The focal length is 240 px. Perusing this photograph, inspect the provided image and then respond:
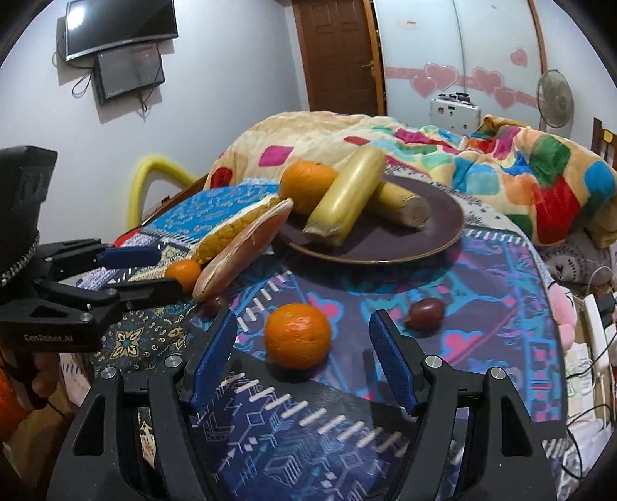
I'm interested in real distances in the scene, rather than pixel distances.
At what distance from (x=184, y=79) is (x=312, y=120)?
1056mm

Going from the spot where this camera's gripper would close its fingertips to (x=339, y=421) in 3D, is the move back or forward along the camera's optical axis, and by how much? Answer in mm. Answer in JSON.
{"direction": "back", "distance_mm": 34}

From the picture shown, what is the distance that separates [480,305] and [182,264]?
23.5 centimetres

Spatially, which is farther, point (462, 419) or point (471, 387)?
point (462, 419)

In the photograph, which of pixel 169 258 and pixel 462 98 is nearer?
pixel 169 258

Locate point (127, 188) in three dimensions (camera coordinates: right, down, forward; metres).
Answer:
(-0.918, -0.356, 0.973)

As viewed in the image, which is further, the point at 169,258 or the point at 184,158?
the point at 184,158

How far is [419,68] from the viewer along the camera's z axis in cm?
126.3

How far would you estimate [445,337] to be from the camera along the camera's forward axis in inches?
4.84

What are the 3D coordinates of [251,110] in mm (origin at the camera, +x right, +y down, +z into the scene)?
(-426, -1234, 1722)

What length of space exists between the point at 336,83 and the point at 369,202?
8.711ft

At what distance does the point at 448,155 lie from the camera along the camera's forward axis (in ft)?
1.48

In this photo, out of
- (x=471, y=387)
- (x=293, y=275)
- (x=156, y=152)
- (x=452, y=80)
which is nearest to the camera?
(x=471, y=387)

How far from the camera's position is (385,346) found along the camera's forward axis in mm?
91

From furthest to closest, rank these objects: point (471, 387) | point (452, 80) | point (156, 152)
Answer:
point (452, 80)
point (156, 152)
point (471, 387)

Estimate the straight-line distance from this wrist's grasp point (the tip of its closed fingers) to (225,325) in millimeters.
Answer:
46

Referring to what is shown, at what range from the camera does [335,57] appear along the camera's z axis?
1889mm

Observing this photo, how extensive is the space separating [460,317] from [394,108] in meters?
2.04

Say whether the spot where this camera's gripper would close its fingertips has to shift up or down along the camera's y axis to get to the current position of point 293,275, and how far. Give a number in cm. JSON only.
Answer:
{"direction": "up", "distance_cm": 2.1}

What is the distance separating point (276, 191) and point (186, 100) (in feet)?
4.54

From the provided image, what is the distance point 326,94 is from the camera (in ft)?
7.36

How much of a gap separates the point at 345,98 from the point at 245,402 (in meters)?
2.81

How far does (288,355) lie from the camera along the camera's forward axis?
109mm

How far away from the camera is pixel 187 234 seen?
10.95 inches

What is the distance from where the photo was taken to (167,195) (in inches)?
48.78

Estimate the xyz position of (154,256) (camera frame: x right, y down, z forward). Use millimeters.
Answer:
(-127, 0, 178)

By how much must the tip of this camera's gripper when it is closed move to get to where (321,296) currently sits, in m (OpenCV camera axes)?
(0.013, -0.008, 0.037)
